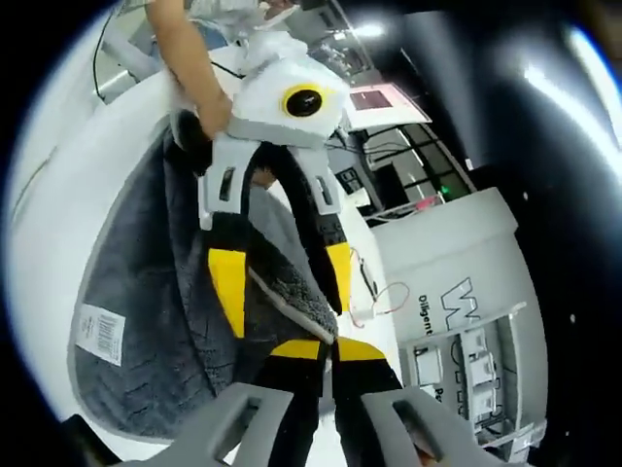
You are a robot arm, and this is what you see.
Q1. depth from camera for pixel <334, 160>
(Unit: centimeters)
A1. about 228.3 centimeters

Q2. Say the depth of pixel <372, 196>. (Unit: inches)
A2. about 102.9 inches

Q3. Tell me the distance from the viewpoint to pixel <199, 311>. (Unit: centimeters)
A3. about 15.2 centimeters

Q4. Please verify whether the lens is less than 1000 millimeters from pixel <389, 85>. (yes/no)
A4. yes

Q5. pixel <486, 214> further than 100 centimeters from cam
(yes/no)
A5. yes

